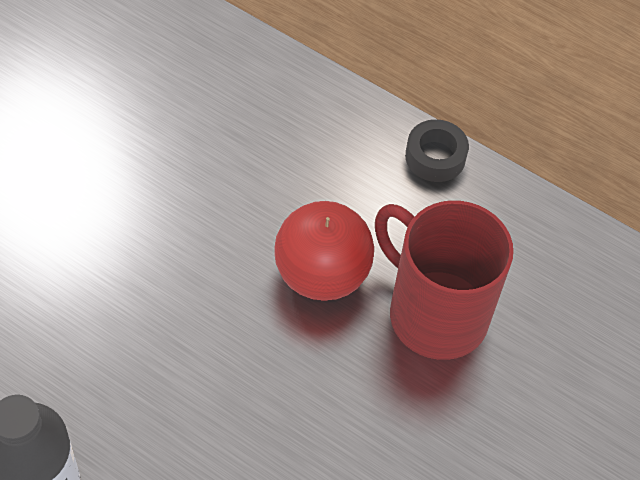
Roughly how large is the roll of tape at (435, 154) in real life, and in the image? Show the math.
Real size ≈ 5.6 cm
Opposite edges: (429, 180), (444, 120)
Apparent size = √((444 - 429)² + (180 - 120)²) = 62 px
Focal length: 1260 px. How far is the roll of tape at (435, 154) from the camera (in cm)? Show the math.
Depth = focal length × real size / apparent size = 1260 × 5.6 / 62 = 113.8 cm
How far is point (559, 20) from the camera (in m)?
2.362
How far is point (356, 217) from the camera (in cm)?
97.5
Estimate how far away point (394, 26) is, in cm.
233.3
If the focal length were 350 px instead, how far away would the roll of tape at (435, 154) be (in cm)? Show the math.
Depth = focal length × real size / apparent size = 350 × 5.6 / 62 = 31.6 cm
